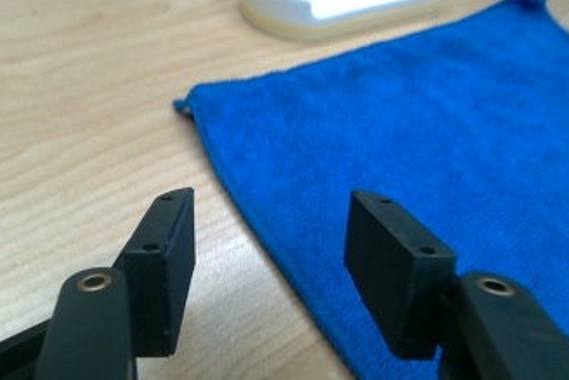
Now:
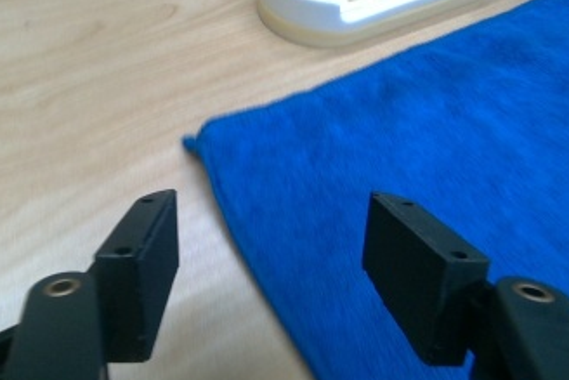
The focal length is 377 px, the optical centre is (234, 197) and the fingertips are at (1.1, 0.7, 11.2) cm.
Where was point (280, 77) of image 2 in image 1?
[260, 60]
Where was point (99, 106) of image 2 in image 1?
[99, 76]
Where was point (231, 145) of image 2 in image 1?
[216, 106]
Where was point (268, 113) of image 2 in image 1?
[249, 85]
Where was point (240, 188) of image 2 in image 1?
[224, 139]
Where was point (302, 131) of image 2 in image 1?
[279, 99]
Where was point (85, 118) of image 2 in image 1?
[86, 84]
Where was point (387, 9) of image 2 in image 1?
[353, 10]
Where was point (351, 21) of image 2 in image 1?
[321, 18]
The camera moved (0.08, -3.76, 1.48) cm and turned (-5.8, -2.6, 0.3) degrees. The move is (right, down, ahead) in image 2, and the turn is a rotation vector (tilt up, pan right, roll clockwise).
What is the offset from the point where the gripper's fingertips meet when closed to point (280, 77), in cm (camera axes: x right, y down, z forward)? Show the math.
Match in image 1: (260, 60)
Lens distortion: small
With the camera's turn undone = (260, 60) rotated by (5.8, 2.6, -0.3) degrees = (278, 14)
Shift in y = 14 - 77 = -63 px
Pixels from centre = 14 - 197 = -183 px
Depth = (focal length * move down - pixels from centre * move ahead) / shift = (377 * (-3.76) - (-183) * 1.48) / (-63) = (-1417.52 - (-270.84)) / (-63) = -1146.68 / (-63) = 18.2 cm
Right of the camera = (x - centre x) * depth / focal length = (280 - 234) * 18.2 / 377 = 2.2 cm
Down from the camera = (y - centre y) * depth / focal length = (77 - 197) * 18.2 / 377 = -5.8 cm
From the fingertips = (right, down, depth) - fingertips = (2.2, -5.8, 18.2) - (1.1, 0.7, 11.2) = (1.1, -6.5, 7.0) cm
Between the fingers? no
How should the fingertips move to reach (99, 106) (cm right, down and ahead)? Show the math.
Match in image 1: (99, 76)
Lens distortion: small
With the camera's turn undone = (99, 76) rotated by (5.8, 2.6, -0.3) degrees = (113, 35)
Shift in y = 35 - 106 = -71 px
Pixels from centre = 35 - 197 = -162 px
Depth = (focal length * move down - pixels from centre * move ahead) / shift = (377 * (-3.76) - (-162) * 1.48) / (-71) = (-1417.52 - (-239.76)) / (-71) = -1177.76 / (-71) = 16.6 cm
Right of the camera = (x - centre x) * depth / focal length = (99 - 234) * 16.6 / 377 = -5.9 cm
Down from the camera = (y - centre y) * depth / focal length = (106 - 197) * 16.6 / 377 = -4.0 cm
From the fingertips = (right, down, depth) - fingertips = (-5.9, -4.0, 16.6) - (1.1, 0.7, 11.2) = (-7.0, -4.7, 5.4) cm
Between the fingers? no
